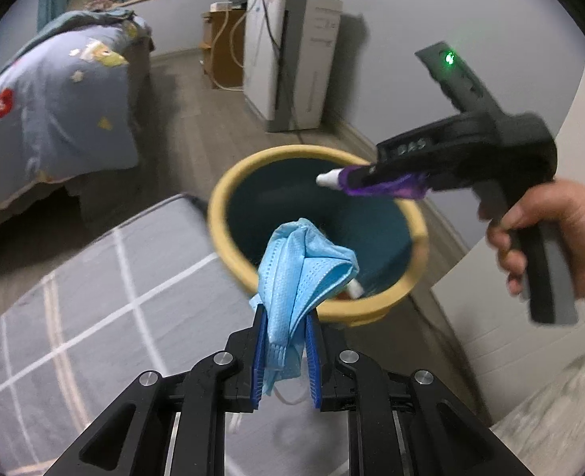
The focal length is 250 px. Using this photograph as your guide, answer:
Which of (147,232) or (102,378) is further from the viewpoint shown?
(147,232)

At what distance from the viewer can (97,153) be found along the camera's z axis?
1.281ft

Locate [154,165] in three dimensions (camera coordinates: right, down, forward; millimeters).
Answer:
(-458, -247, 709)

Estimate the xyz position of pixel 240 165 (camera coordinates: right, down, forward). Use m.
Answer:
(-0.067, -0.096, 0.308)

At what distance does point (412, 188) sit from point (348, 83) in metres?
0.815

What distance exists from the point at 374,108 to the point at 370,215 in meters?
0.550

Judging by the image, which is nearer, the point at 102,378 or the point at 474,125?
the point at 474,125

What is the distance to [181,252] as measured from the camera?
255mm

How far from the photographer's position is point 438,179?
0.195m

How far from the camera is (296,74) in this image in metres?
0.734

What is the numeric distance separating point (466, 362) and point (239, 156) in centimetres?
88.6

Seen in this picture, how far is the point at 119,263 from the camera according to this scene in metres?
0.236

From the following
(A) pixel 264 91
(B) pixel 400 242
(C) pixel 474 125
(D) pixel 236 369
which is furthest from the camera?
(A) pixel 264 91

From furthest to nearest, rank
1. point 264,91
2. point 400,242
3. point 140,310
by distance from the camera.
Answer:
point 264,91 > point 400,242 > point 140,310

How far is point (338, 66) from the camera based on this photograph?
789 millimetres

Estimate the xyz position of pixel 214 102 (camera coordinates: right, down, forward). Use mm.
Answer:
(-387, -687, 1065)

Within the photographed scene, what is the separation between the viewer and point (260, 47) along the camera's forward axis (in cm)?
71.1

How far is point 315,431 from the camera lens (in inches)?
6.33

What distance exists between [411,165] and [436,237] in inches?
23.43

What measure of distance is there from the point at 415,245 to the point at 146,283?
308mm

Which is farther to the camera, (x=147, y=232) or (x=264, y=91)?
(x=264, y=91)

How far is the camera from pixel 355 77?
0.739 meters

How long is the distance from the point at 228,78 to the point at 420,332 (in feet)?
4.902
